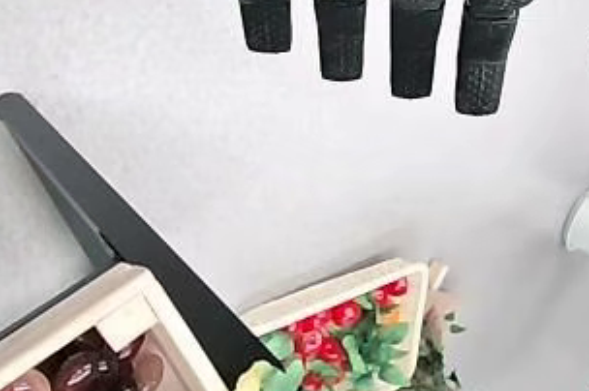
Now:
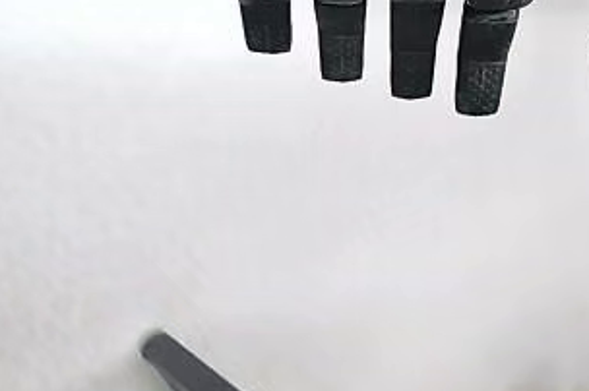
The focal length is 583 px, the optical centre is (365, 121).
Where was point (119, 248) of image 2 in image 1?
out of view
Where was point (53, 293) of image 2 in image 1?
out of view
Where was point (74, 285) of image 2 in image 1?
out of view
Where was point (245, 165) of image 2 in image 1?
out of view
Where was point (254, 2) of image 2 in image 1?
on the gripper
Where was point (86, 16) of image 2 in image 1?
out of view
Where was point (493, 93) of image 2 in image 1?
on the gripper
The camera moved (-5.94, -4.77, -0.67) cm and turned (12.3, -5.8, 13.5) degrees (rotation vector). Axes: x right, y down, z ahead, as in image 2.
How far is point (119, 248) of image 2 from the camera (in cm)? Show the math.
In image 1: out of view, so can't triangulate
Depth by eye ≈ 60.5 cm
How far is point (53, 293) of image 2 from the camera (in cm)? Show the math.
In image 1: out of view, so can't triangulate
Depth by eye ≈ 56.6 cm
